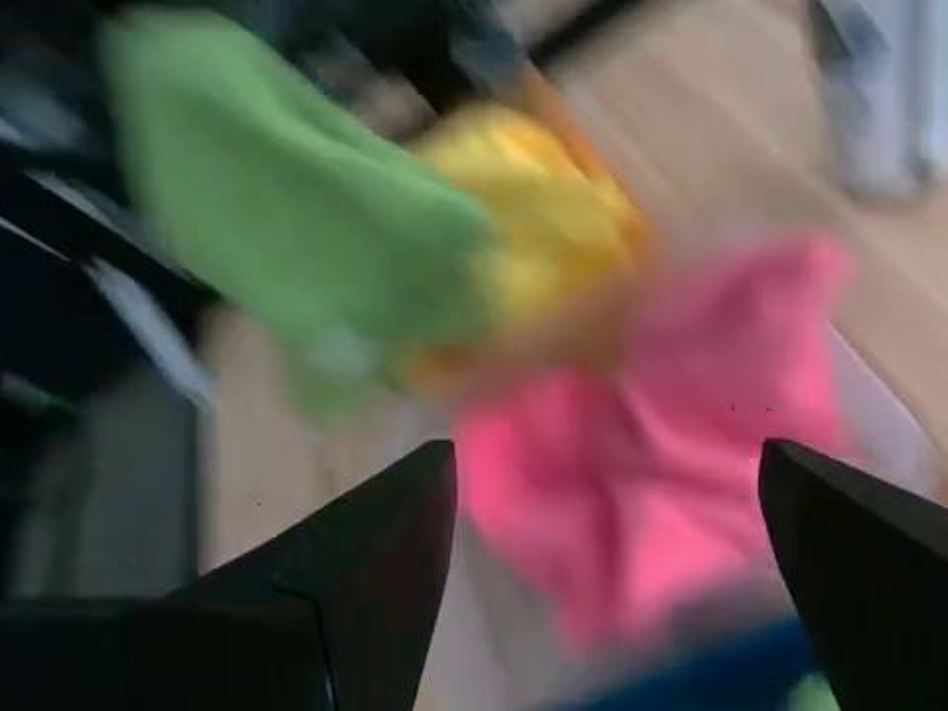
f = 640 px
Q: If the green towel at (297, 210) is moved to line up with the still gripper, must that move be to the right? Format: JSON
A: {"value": true}
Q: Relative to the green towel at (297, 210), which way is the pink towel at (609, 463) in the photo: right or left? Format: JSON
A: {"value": "right"}
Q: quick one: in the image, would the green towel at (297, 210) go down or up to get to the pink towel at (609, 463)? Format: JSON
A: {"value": "down"}
